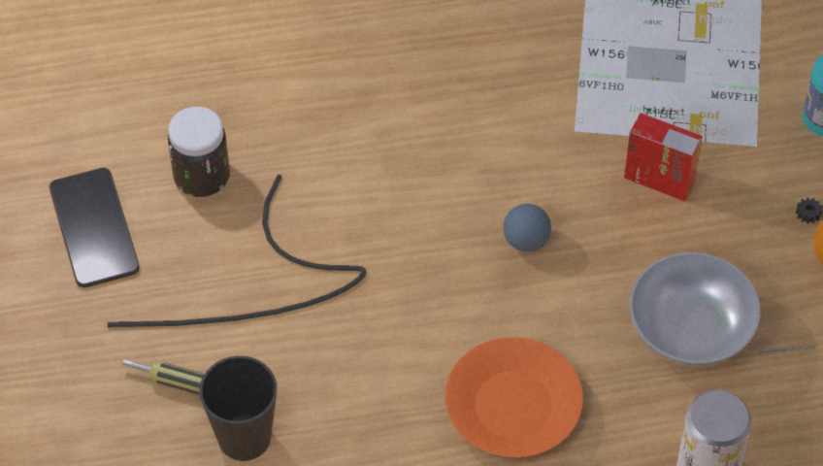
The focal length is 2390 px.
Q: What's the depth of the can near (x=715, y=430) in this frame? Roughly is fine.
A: 2.4m
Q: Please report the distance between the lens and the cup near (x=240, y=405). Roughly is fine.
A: 2.5m
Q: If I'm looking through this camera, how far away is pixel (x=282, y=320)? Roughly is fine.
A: 2.6m
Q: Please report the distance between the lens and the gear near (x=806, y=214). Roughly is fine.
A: 2.7m
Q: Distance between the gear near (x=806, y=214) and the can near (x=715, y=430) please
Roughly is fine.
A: 0.4m
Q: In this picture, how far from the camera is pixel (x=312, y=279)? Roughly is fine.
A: 2.6m
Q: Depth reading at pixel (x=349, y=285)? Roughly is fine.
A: 2.6m
